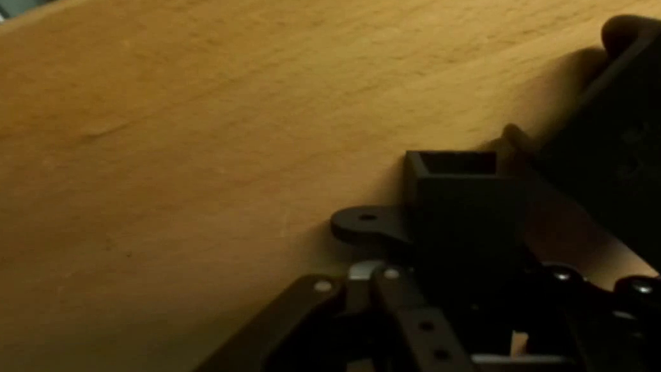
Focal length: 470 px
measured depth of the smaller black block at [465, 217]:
131 mm
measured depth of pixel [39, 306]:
191 mm
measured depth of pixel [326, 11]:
143 mm
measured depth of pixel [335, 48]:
148 mm
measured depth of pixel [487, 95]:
154 mm
